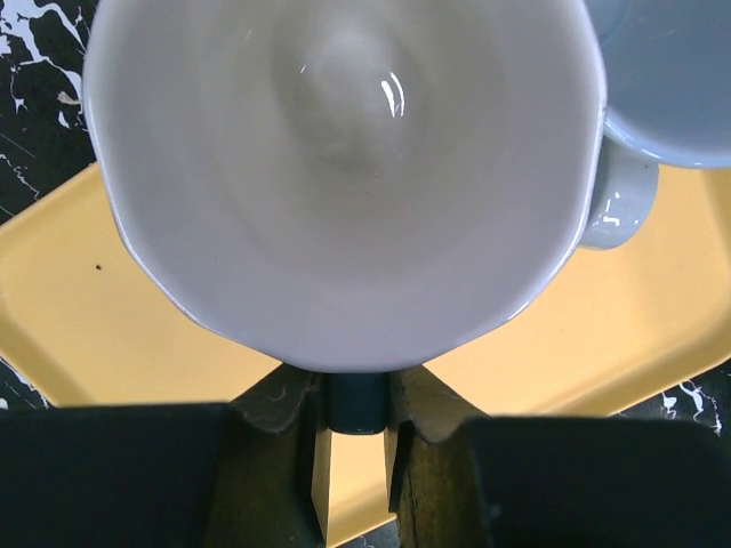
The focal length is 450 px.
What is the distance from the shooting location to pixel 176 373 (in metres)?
0.210

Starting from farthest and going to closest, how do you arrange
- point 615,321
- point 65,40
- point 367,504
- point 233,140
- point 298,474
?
1. point 367,504
2. point 615,321
3. point 65,40
4. point 233,140
5. point 298,474

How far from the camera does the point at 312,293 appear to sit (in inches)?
3.46

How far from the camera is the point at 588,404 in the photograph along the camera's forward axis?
0.747 feet

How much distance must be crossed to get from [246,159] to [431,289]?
0.045 metres

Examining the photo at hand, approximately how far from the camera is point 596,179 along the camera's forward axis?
0.106 metres

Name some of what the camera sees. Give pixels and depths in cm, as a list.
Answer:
- yellow tray (91, 332): 20.1 cm

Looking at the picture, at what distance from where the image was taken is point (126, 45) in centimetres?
6.6

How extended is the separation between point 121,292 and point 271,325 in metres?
0.142

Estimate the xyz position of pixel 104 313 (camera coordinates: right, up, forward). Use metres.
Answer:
(-0.117, -0.016, 0.198)

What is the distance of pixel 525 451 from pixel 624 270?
200mm

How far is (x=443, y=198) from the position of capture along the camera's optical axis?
0.297ft

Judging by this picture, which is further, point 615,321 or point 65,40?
point 615,321

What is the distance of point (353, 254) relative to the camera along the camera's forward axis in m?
0.090

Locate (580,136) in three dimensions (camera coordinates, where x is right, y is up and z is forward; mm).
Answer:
(35, 23, 72)

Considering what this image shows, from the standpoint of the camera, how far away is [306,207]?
9.3 centimetres

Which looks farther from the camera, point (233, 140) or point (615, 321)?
point (615, 321)

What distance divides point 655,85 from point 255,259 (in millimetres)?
111
